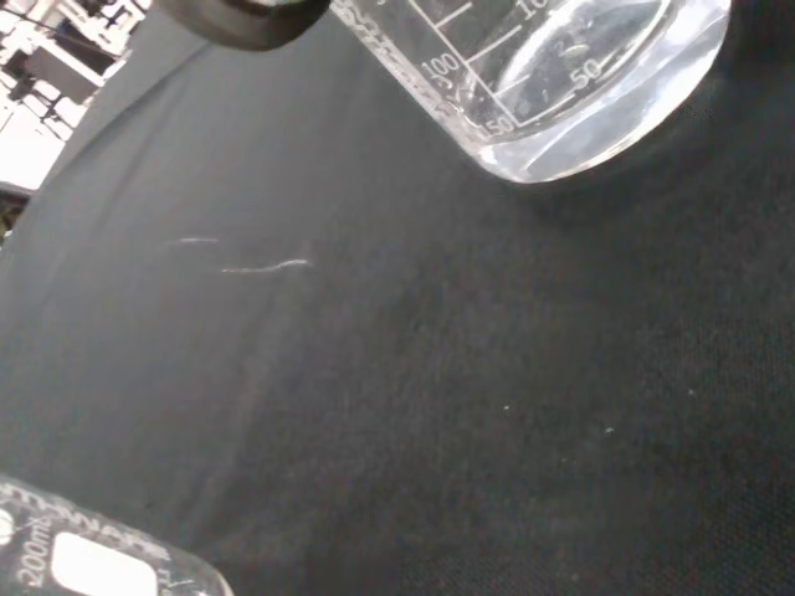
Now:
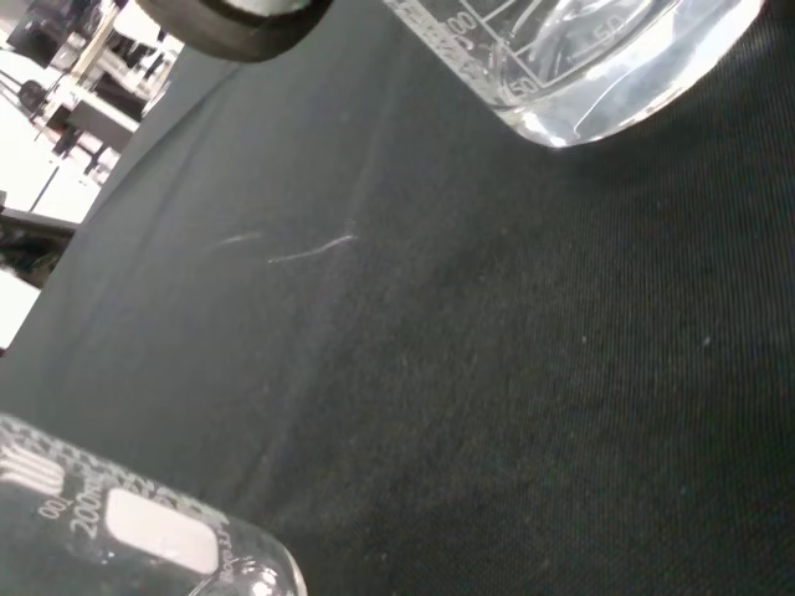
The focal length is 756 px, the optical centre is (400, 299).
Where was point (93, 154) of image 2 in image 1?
[50, 102]
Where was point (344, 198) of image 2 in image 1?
[300, 217]
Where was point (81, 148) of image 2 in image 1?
[37, 95]
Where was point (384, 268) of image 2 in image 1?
[333, 301]
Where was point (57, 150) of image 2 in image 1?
[12, 97]
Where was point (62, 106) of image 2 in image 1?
[19, 50]
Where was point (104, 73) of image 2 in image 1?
[64, 19]
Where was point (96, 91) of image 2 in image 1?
[55, 38]
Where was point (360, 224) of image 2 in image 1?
[314, 249]
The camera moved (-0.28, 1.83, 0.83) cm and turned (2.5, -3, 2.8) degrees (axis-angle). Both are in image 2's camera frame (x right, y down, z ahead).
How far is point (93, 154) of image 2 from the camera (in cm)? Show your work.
Match in image 1: (50, 102)
Lens distortion: small
Without the rotation = (50, 102) rotated by (-2.5, 3, -2.8) degrees = (92, 157)
Shift in y = 157 - 154 = 3 px, too small to triangulate
Depth ≈ 418.8 cm
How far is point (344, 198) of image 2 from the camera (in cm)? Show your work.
Match in image 1: (300, 217)
Lens distortion: small
Without the rotation = (300, 217) rotated by (-2.5, 3, -2.8) degrees = (337, 255)
Shift in y = 255 - 198 = 57 px
Pixels from centre = 255 - 299 = -44 px
Depth = (focal length · move down - pixels from centre · move ahead) / shift = (756 · 1.83 - (-44) · 0.83) / 57 = (1383.48 - (-36.52)) / 57 = 1420 / 57 = 24.9 cm
